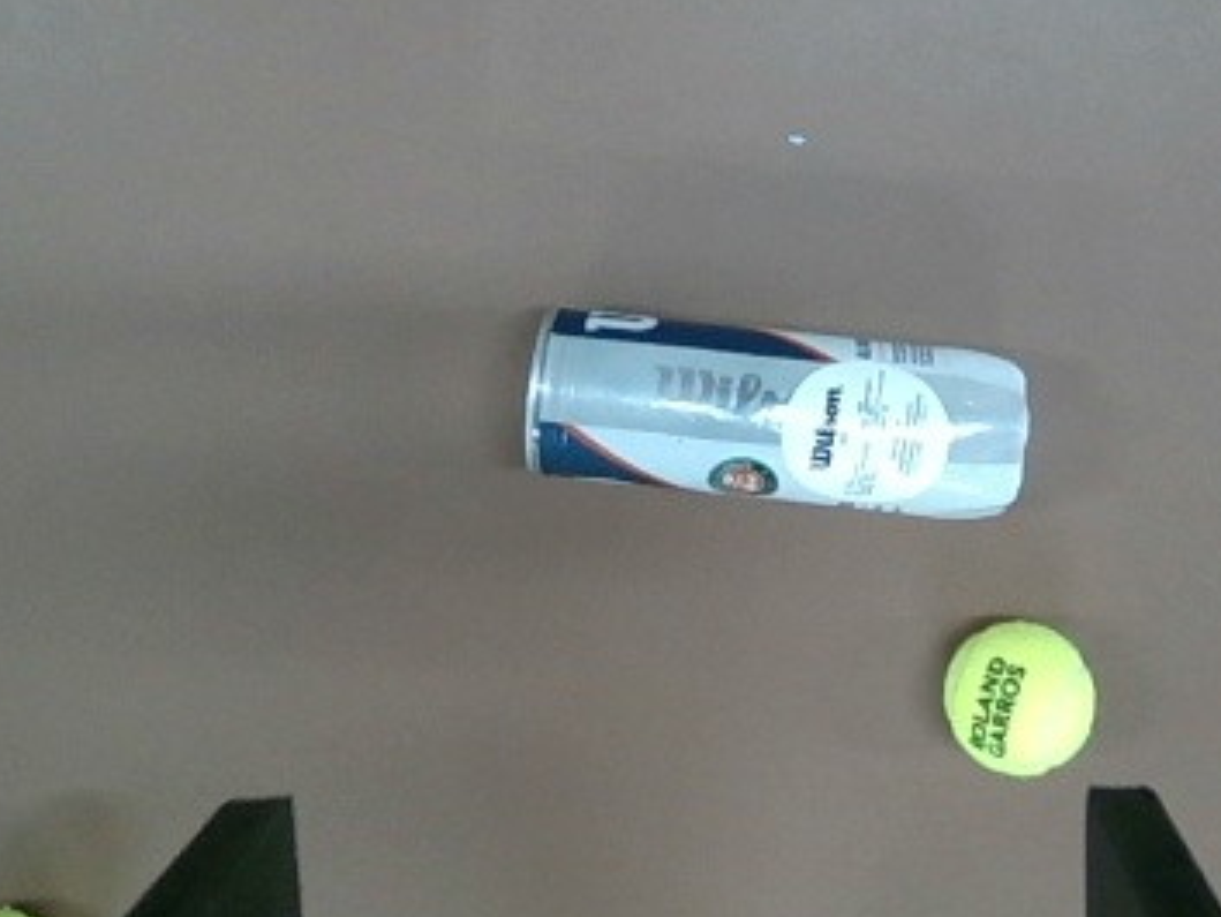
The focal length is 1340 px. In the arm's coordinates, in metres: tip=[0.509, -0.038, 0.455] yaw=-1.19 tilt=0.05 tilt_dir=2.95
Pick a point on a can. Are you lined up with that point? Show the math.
Can: at (641, 403)
Spot straight below the gripper: (775, 297)
Error right in the image ≈ -0.055 m
Error up in the image ≈ -0.034 m
Image right, in the arm's axes = (cos(yaw), sin(yaw)) = (cos(-1.19), sin(-1.19)) = (0.372, -0.928)
Image up, in the arm's axes = (-sin(yaw), cos(yaw)) = (0.928, 0.372)
Move = error right × image right + error up × image up = -0.055 × (0.372, -0.928) + (-0.034) × (0.928, 0.372) = (-0.052, 0.038) m
Goal = tip + move = (0.509, -0.038) + (-0.052, 0.038) = (0.457, 0.000) m
Length of the move = √((-0.052)² + 0.038²) = 0.064 m
Lined up (within 0.02 m)? 0.064 ≥ 0.02, so no
